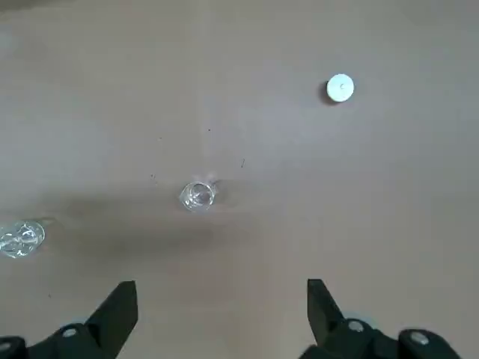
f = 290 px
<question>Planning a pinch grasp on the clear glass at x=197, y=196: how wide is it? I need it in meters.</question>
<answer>0.074</answer>
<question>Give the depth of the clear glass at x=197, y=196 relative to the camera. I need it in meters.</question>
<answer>0.611</answer>
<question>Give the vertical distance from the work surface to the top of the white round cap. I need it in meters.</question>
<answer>0.026</answer>
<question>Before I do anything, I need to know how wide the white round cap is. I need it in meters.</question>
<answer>0.053</answer>
